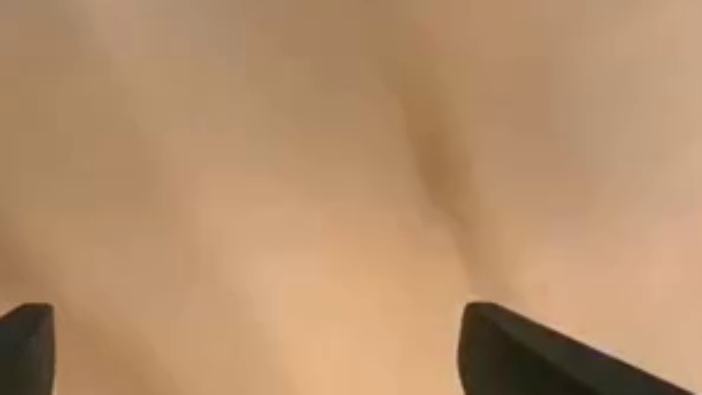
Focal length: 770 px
I'd like the distance from the camera to point (639, 154). [m] Tell me briefly. -> From where the picture was taken, point (639, 154) is about 0.129 m away.
depth of point (268, 88)
[m] Tell me briefly. -> Seen from the camera, point (268, 88) lies at a depth of 0.120 m.
is point (651, 55) closer than 0.25 m to the camera -> yes
Compute the norm of the vector from point (639, 154) to point (646, 114). [m] Tell me briefly. -> Between point (639, 154) and point (646, 114), the distance is 0.006 m.
Could you check if point (400, 145) is closer to the camera than 0.25 m? -> yes
